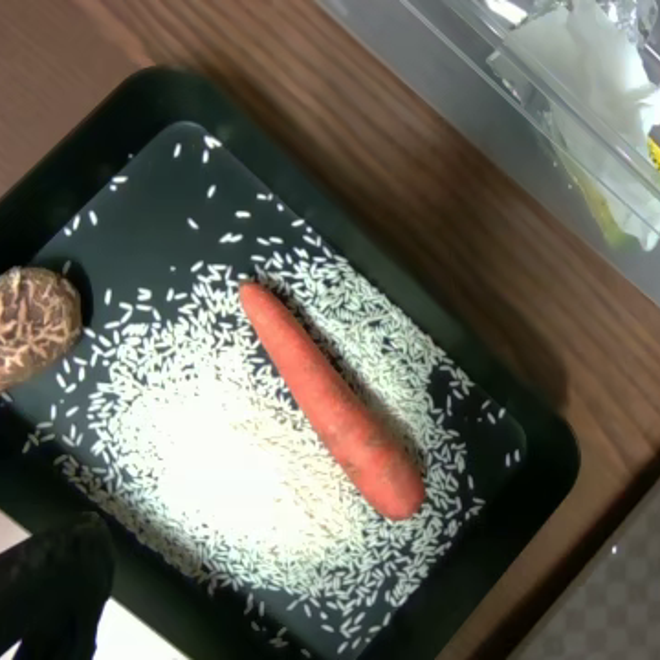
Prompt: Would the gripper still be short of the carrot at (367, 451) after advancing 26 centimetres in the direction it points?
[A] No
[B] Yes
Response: A

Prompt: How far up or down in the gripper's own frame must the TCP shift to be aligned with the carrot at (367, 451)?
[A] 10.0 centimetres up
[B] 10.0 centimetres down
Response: B

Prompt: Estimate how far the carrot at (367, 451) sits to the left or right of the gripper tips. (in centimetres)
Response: 1.1 centimetres left.

